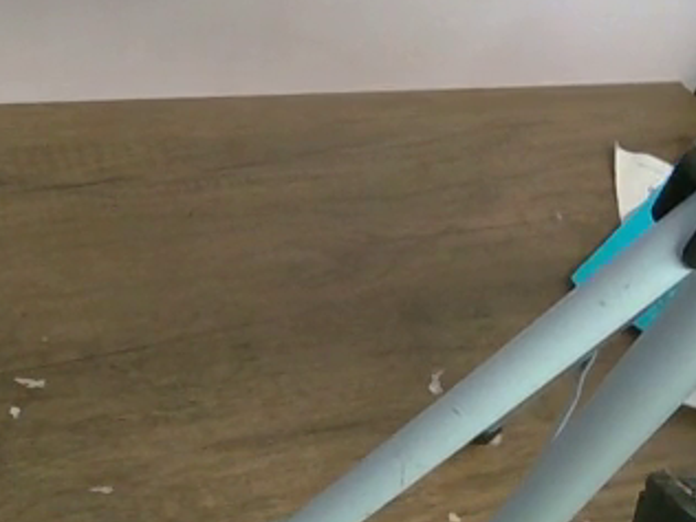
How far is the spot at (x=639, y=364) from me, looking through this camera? Close to 0.215 m.
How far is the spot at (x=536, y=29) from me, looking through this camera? Close to 0.777 m.
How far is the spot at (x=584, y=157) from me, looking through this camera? Close to 0.767 m.
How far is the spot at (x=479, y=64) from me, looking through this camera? Close to 0.778 m.
